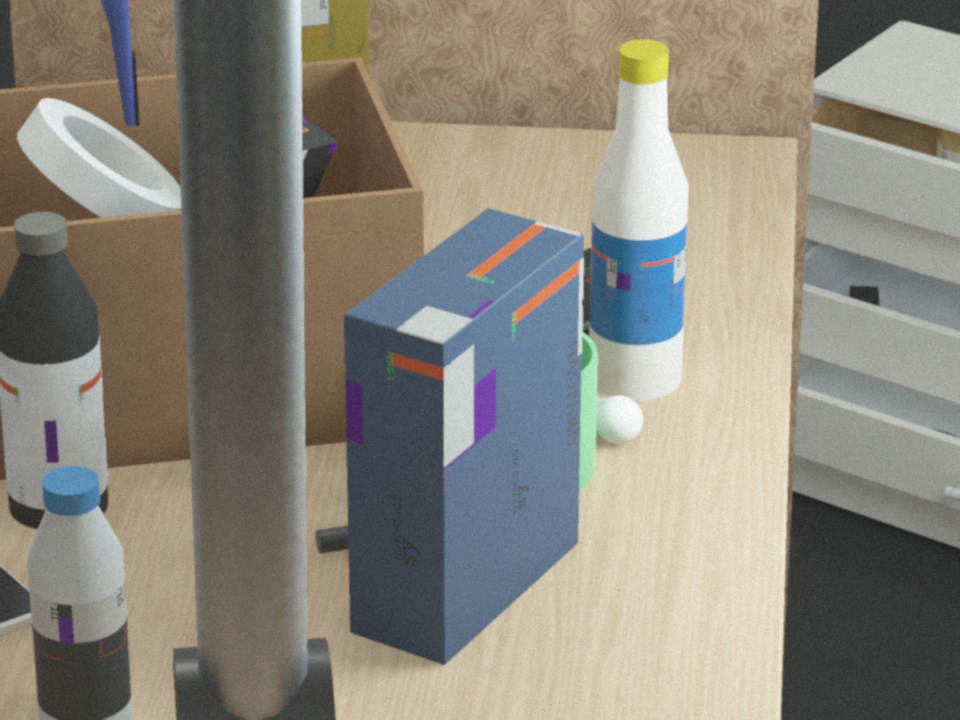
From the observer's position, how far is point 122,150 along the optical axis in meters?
2.221

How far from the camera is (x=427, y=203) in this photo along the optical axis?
248.7 cm

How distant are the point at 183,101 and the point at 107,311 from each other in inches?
27.85

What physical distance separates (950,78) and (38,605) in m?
1.924

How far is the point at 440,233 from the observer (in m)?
2.446

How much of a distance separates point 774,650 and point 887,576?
1.597 m

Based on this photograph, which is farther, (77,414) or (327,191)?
(327,191)

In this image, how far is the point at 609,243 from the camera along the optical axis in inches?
86.45

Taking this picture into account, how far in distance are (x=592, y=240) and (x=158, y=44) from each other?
0.541 m

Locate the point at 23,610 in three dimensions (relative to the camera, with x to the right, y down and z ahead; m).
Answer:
(-0.262, 0.144, 2.013)

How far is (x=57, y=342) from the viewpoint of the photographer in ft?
6.702

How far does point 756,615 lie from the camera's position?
2025 millimetres

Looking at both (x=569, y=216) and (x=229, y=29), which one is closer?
(x=229, y=29)

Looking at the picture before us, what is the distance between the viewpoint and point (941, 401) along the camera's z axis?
369.6 cm

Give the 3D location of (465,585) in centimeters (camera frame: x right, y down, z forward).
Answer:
(-0.8, 12.7, 197.5)

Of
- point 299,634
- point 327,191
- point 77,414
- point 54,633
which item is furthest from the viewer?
point 327,191

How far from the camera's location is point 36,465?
6.833ft
